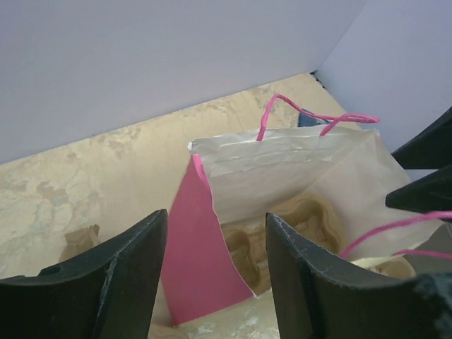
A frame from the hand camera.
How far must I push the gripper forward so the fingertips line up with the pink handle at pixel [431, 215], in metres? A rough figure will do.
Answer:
0.05
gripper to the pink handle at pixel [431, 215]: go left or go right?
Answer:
right
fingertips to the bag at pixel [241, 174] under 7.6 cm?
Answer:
No
